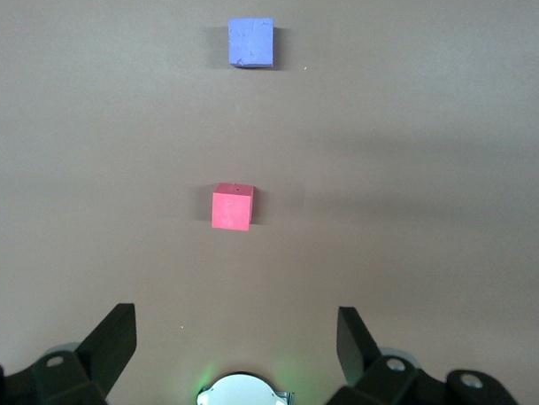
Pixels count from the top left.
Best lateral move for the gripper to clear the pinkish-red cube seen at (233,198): right.
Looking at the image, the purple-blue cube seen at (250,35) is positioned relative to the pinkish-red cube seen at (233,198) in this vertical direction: up.
